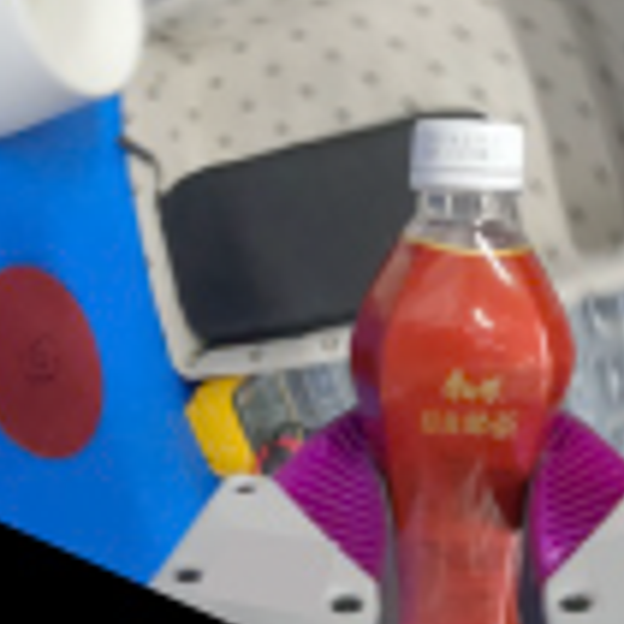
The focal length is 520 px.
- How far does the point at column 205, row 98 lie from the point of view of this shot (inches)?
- 15.0 inches.
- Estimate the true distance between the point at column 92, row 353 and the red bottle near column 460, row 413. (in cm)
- 21.8 centimetres.
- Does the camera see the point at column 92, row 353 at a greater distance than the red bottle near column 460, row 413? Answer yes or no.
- Yes.
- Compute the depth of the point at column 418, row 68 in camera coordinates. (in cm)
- 33.5 centimetres.
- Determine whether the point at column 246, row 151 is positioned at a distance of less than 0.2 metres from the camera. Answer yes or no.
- No.
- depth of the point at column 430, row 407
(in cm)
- 10.1 centimetres.
